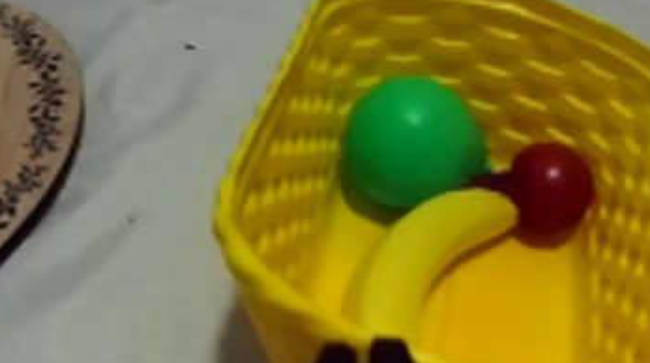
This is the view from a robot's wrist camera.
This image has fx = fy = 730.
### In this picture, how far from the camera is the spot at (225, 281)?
32.9 cm.

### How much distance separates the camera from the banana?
31.1 cm.

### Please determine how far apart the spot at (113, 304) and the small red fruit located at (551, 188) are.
21.3 cm.

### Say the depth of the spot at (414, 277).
30.4 cm.

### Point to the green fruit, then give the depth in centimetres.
(413, 141), 33.3 cm

